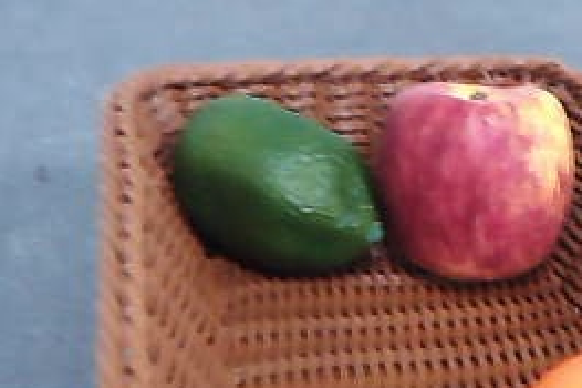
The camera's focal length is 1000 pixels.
> Which side of the green fruit at [271, 187], left or right in the camera view, faces away from the red-yellow apple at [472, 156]?
left
> To tow the red-yellow apple over to the green fruit at [271, 187], which way should the robot drag it, right or left?
left
